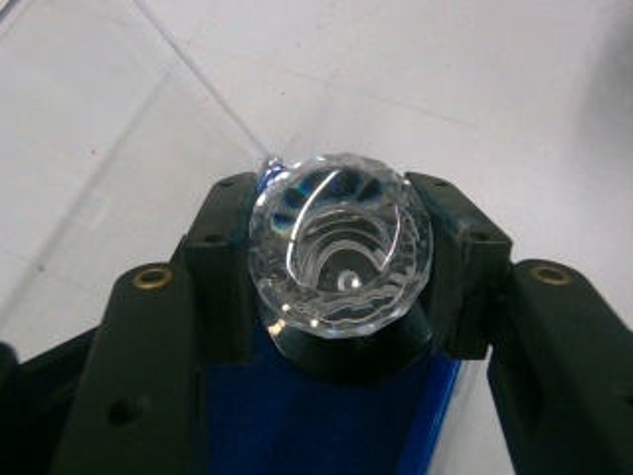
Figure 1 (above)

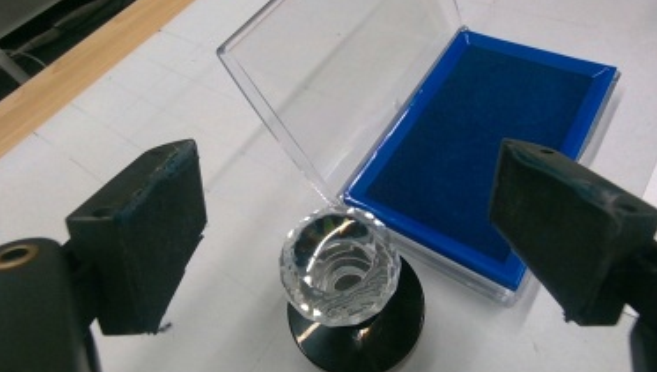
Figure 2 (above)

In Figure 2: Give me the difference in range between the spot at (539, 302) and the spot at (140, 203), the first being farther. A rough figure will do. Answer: Roughly 3in.
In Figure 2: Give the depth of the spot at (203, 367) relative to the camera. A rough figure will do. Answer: It's roughly 6in from the lens.
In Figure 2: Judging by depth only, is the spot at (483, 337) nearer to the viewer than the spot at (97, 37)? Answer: Yes
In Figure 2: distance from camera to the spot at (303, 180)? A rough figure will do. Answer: I'd say 8in.
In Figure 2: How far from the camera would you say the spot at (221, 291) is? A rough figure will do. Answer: Roughly 7in.
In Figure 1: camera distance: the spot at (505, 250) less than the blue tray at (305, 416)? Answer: Yes
